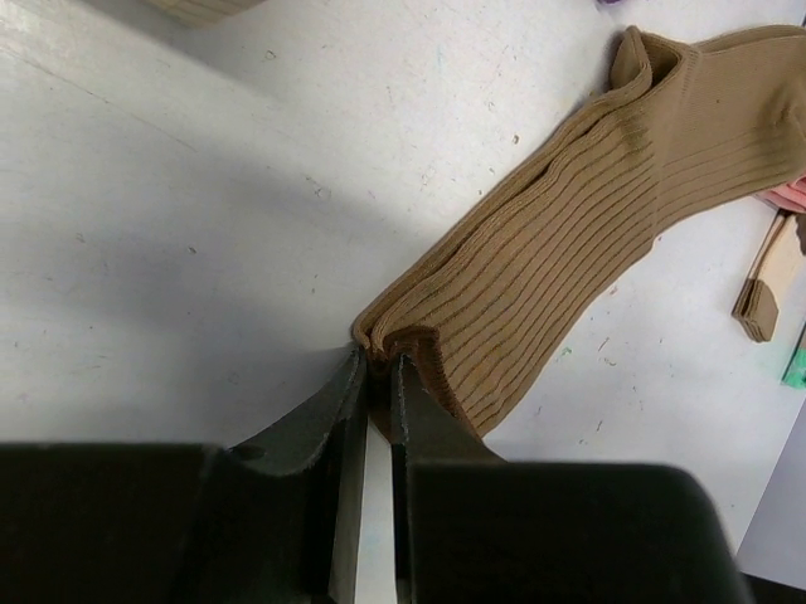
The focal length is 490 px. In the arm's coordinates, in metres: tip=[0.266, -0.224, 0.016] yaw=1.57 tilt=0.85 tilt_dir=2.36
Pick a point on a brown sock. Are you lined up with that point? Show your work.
Brown sock: at (689, 135)
Where the gripper would land if lowered straight down: (376, 360)
Error right in the picture ≈ 0.164 m
Error up in the picture ≈ 0.069 m
Picture right, in the arm's axes = (cos(yaw), sin(yaw)) = (cos(1.57), sin(1.57)) = (0.001, 1.000)
Picture up, in the arm's axes = (-sin(yaw), cos(yaw)) = (-1.000, 0.001)
Move = error right × picture right + error up × picture up = 0.164 × (0.001, 1.000) + 0.069 × (-1.000, 0.001) = (-0.069, 0.164) m
Target = tip + move = (0.266, -0.224) + (-0.069, 0.164) = (0.197, -0.060) m
Length of the move = √((-0.069)² + 0.164²) = 0.178 m
Lined up (within 0.02 m)? 0.178 ≥ 0.02, so no
